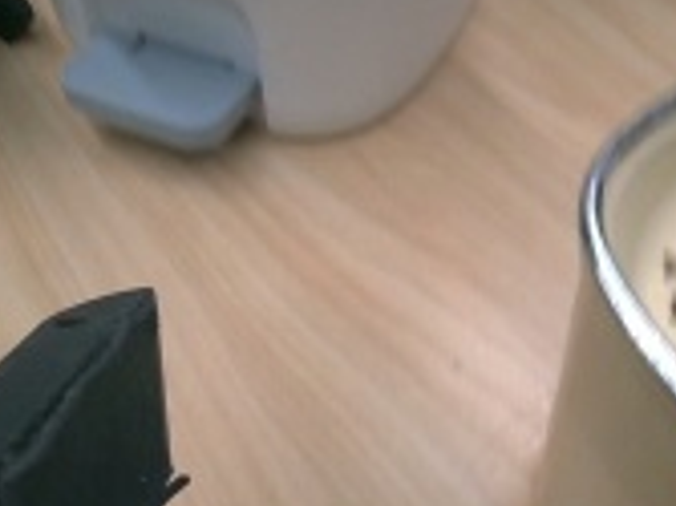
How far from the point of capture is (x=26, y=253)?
0.321 m

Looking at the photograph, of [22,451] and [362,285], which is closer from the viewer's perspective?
[22,451]

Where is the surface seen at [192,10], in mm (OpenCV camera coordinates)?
(-50, -85, 315)

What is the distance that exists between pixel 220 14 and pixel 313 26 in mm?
33

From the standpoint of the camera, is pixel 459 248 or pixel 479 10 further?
pixel 479 10

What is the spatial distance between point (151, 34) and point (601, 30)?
201 millimetres

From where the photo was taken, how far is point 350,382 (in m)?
0.290

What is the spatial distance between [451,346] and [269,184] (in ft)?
0.317

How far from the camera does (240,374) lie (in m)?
0.292

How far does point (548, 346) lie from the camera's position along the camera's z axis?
0.980 feet

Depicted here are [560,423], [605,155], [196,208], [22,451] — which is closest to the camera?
[22,451]

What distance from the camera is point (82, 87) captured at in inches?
12.94

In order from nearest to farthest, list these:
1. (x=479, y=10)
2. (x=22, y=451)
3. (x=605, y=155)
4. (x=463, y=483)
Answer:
(x=22, y=451), (x=605, y=155), (x=463, y=483), (x=479, y=10)

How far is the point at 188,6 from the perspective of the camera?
315 millimetres

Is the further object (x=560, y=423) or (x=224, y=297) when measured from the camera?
(x=224, y=297)

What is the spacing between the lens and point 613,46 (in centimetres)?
39.3

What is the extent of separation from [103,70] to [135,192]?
0.150 ft

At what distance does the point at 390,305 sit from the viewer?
308 mm

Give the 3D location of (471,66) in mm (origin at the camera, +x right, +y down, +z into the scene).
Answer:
(59, -81, 384)

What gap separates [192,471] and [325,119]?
14.5 centimetres

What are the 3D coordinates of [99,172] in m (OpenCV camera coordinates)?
(-0.090, -0.031, 0.344)

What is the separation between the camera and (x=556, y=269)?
0.319m

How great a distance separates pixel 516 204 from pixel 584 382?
15.7 cm
